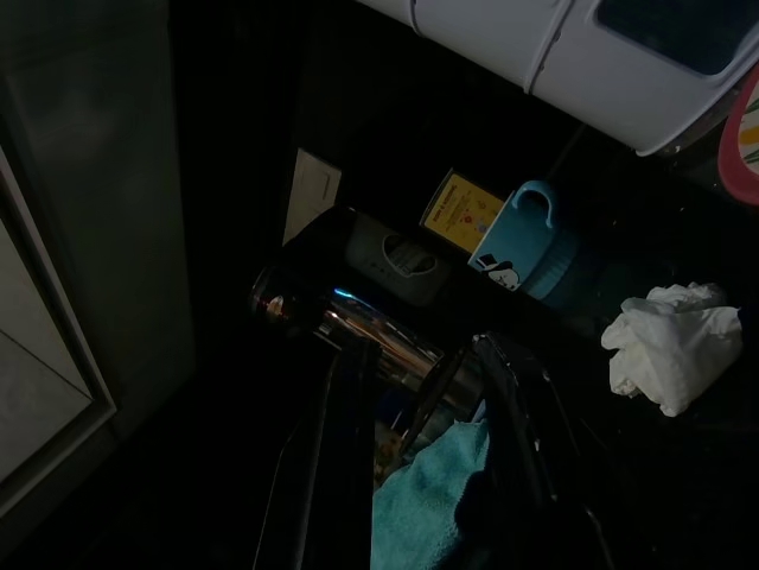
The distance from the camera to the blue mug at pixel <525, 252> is 45.7 centimeters.
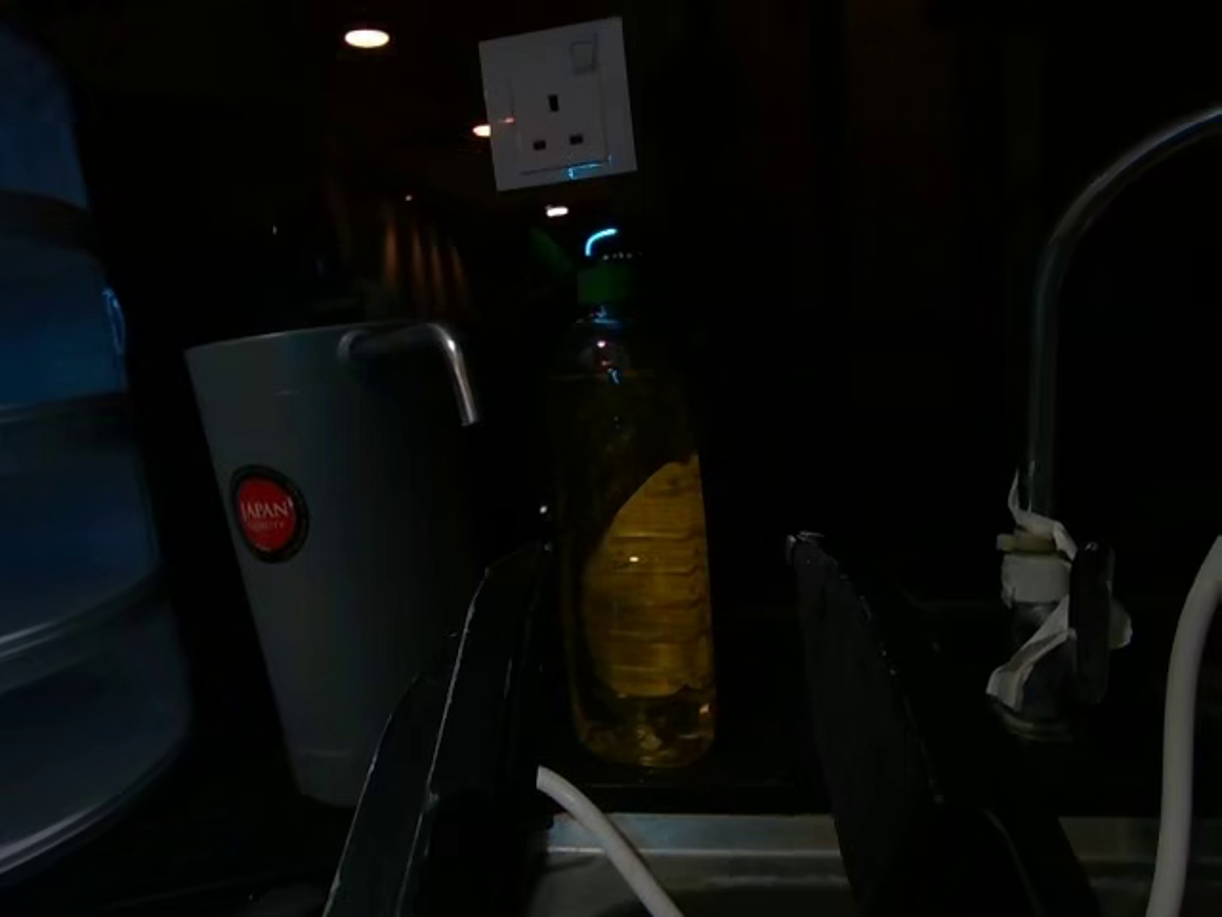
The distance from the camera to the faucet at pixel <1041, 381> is 36.1 centimeters.
